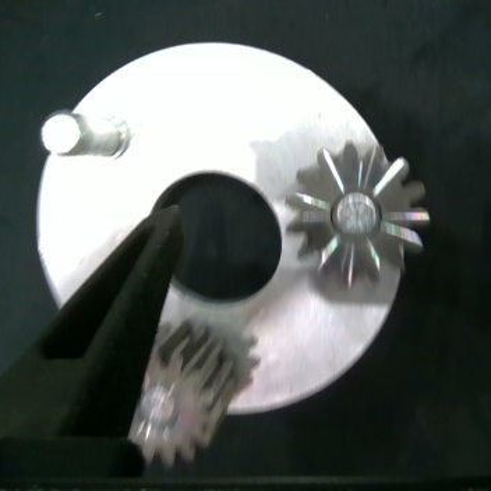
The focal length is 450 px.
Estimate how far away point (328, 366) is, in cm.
17.2
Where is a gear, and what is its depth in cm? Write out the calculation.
Position in the image: (352, 200)
Opposite edges: (291, 230), (422, 194)
Size in the image = √((422 - 291)² + (230 - 194)²) = 136 px
True size ≈ 3.6 cm
Distance from the camera = focal length × true size / size in the image = 450 × 3.6 / 136 = 11.9 cm
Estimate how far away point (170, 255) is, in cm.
11.7
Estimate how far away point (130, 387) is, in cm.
8.9
